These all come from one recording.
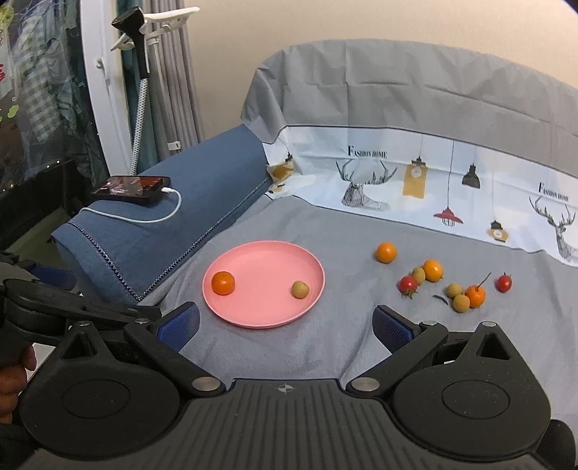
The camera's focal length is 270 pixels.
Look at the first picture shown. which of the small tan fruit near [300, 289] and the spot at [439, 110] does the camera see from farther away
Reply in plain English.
Of the pair the small tan fruit near [300, 289] and the spot at [439, 110], the one farther out is the spot at [439, 110].
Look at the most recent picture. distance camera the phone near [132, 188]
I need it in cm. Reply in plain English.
The phone near [132, 188] sits 42.0 cm from the camera.
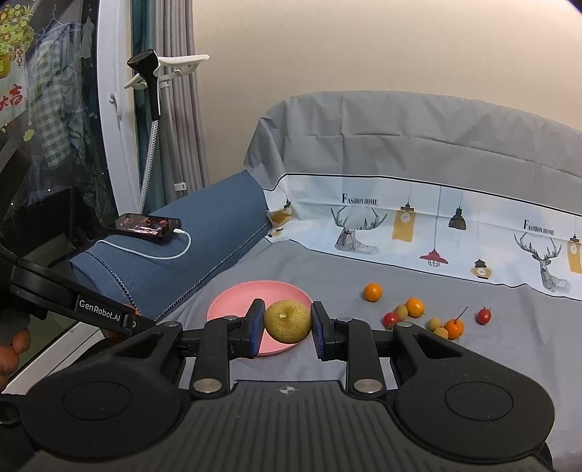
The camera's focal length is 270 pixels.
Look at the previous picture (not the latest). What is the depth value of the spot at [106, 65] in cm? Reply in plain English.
The camera's distance to the spot at [106, 65] comes out to 76.3 cm.
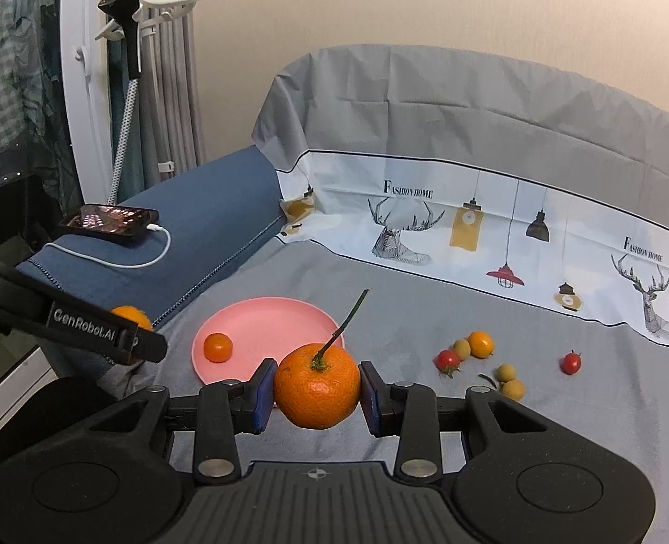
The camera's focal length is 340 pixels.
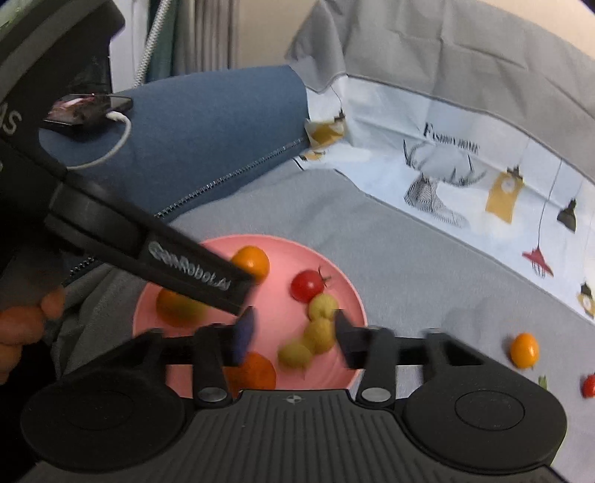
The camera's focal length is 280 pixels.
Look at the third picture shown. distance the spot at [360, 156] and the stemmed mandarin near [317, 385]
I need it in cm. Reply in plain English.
Taking depth into account, the spot at [360, 156] and the stemmed mandarin near [317, 385] are 71.1 cm apart.
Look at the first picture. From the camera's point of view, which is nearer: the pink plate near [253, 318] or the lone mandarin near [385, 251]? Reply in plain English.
Between the pink plate near [253, 318] and the lone mandarin near [385, 251], the one more in the foreground is the pink plate.
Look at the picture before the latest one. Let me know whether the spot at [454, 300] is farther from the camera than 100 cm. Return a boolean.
false
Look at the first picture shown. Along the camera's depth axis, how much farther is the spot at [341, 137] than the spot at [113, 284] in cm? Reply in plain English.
The offset in depth of the spot at [341, 137] relative to the spot at [113, 284] is 38.5 cm.
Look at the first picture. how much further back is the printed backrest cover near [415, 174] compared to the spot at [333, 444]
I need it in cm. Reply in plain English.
Subtracting the depth of the spot at [333, 444] from that of the printed backrest cover near [415, 174] gives 63.0 cm.
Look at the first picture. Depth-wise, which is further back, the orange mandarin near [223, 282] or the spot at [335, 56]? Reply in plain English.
Of the orange mandarin near [223, 282] and the spot at [335, 56], the one farther from the camera is the spot at [335, 56].
